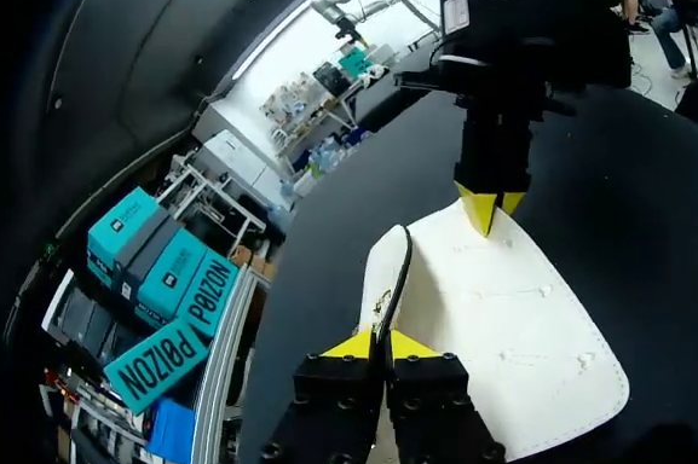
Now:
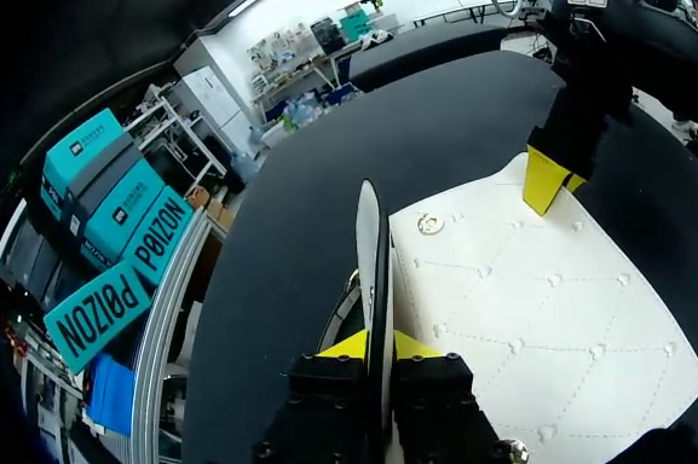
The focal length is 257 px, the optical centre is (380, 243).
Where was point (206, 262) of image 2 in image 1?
[257, 314]
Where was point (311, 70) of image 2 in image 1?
[325, 115]
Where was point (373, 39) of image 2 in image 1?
[371, 76]
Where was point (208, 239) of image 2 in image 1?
[255, 293]
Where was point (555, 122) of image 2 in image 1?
[474, 149]
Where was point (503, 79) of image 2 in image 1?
hidden
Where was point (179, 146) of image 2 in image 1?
[215, 208]
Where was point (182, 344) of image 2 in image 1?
[240, 389]
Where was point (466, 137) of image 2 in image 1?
[447, 166]
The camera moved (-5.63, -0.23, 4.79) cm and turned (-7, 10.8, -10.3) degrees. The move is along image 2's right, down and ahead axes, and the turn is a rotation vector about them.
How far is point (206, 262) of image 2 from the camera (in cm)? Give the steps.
Match in image 1: (257, 314)
Lens distortion: too large to triangulate
Estimated depth ~ 89.6 cm
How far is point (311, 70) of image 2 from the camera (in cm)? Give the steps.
Match in image 1: (325, 115)
Lens distortion: too large to triangulate
Estimated depth ~ 391.8 cm
